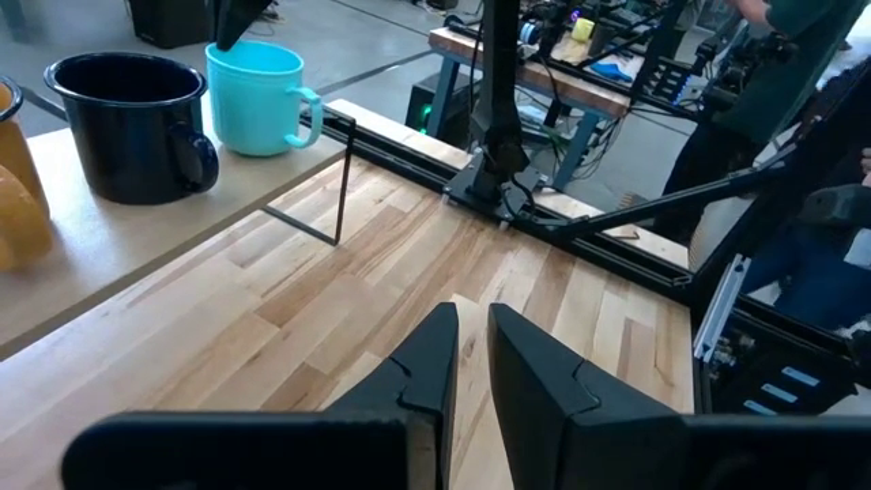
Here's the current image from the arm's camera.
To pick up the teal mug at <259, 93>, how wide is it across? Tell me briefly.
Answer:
I'd estimate 0.10 m.
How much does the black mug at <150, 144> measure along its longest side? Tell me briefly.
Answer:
I make the black mug at <150, 144> about 0.13 m.
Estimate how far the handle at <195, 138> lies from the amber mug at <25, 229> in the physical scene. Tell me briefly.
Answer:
Looks like 0.12 m.
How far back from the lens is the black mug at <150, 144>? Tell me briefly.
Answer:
That's 0.33 m.
